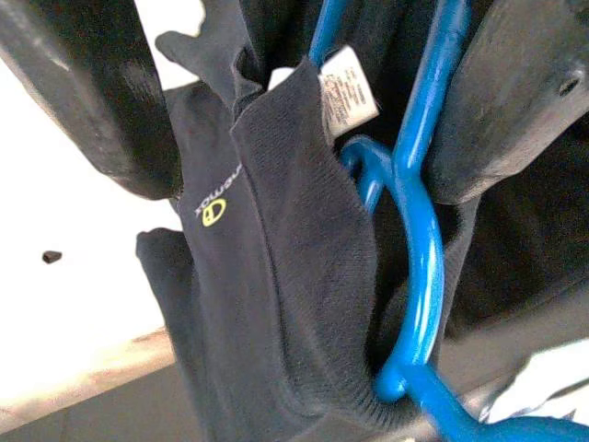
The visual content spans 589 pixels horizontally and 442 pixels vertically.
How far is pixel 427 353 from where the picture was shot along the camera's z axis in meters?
0.09

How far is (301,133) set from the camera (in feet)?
0.38

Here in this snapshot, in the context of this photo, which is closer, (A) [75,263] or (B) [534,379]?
(B) [534,379]

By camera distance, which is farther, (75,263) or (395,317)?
(75,263)

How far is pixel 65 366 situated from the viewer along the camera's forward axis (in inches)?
39.59

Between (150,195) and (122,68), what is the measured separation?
33 millimetres

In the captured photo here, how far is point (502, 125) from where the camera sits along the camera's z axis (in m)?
0.07

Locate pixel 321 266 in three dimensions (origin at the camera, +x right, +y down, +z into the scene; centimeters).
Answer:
(0.8, 1.1, 10.2)

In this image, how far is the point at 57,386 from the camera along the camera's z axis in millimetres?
1030

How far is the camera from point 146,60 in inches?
2.75

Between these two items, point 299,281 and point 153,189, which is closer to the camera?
point 153,189

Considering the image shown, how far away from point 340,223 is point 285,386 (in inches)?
2.07

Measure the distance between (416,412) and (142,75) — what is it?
93 mm

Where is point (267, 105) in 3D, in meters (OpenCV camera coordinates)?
(-0.009, -0.041, 0.125)

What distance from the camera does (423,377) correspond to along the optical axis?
0.276 feet

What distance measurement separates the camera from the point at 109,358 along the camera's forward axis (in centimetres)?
103.6

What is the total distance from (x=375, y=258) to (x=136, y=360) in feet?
3.79
